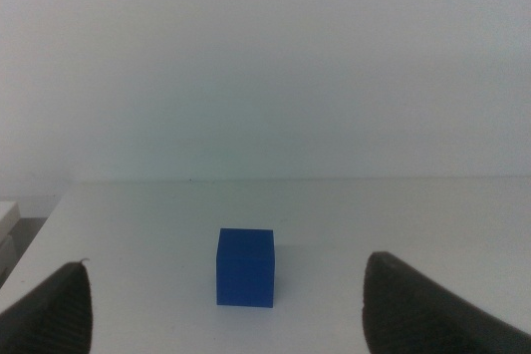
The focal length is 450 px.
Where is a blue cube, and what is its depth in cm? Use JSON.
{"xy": [247, 266], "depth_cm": 38.4}
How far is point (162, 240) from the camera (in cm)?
50.7
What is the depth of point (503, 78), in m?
0.58
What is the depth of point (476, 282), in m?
0.43
